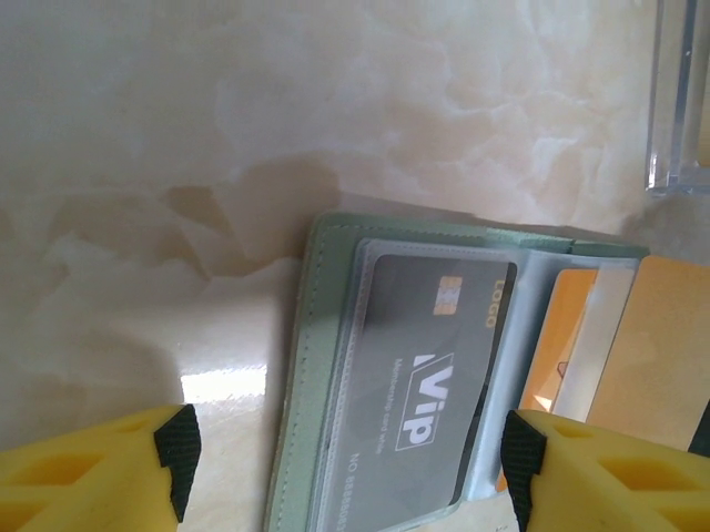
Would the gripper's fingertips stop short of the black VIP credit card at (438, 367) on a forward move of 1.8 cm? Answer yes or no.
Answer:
yes
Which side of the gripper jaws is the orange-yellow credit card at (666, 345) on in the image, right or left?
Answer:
right
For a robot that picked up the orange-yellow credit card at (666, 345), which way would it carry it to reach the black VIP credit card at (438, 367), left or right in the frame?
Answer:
left
